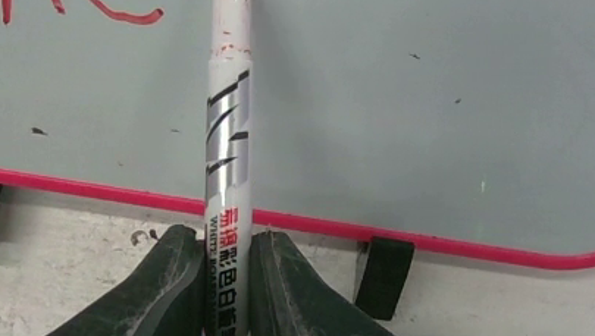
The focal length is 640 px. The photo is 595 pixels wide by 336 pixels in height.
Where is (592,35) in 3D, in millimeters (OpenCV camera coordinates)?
(67, -30, 152)

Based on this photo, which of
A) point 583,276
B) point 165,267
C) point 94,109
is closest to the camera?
point 165,267

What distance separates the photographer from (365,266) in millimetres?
199

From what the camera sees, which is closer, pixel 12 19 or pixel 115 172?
pixel 12 19

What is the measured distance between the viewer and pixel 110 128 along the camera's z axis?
0.596ft

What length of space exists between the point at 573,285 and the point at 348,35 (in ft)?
0.426

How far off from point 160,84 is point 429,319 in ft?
0.405

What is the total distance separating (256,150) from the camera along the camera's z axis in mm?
182

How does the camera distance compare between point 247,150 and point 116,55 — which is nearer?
point 247,150

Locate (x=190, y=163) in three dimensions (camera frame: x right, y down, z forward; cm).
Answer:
(-3.2, -0.1, 18.7)

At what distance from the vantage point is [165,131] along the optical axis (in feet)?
0.593

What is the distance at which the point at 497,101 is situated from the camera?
165mm

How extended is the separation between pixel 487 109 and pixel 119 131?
0.101 metres

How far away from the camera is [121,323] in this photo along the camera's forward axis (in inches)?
3.32

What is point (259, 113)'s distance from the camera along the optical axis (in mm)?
174

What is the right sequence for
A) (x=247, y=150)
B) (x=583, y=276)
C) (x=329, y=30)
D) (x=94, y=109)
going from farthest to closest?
(x=583, y=276)
(x=94, y=109)
(x=329, y=30)
(x=247, y=150)

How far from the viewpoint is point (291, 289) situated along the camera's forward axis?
10.1 cm

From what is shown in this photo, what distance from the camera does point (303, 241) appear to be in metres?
0.228

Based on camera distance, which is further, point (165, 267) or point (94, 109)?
point (94, 109)

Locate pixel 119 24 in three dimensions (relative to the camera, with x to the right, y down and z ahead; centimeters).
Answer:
(-4.6, -3.7, 16.1)

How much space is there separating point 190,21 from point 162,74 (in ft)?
0.060

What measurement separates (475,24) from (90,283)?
15.6cm

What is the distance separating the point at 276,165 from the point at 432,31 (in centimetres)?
5.8
